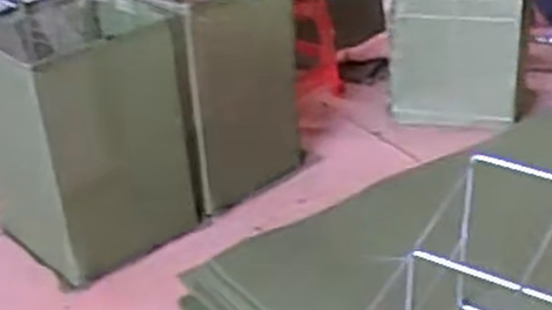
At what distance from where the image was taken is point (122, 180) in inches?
62.01

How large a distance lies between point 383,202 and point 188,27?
1.464 feet

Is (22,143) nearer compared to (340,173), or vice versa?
(22,143)

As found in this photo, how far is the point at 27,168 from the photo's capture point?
1526 mm

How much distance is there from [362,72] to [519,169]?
1024 mm

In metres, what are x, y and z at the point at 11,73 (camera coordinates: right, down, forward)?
(-0.418, -0.129, 1.398)

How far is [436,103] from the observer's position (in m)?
1.841

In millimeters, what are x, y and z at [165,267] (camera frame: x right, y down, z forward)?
(-191, 193, 1528)

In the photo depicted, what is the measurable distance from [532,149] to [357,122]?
0.376 metres

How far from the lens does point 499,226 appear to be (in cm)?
119.4

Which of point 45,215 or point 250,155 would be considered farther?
point 250,155

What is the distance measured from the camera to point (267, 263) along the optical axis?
1.485 metres

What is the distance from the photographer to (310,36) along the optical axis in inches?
83.21

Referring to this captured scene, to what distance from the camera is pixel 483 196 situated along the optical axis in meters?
1.188

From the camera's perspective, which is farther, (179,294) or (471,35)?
(471,35)

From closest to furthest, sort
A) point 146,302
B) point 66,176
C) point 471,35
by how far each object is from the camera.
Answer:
1. point 146,302
2. point 66,176
3. point 471,35

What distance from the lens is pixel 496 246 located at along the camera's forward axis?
3.921ft

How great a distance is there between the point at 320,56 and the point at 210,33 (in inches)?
23.88

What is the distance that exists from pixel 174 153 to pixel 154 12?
0.259 meters

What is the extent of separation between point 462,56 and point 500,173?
64.5cm

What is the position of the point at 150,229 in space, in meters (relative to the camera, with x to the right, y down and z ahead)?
(-0.224, 0.134, 1.592)

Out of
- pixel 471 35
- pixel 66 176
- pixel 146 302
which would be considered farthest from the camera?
pixel 471 35

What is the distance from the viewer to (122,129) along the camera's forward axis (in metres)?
1.576
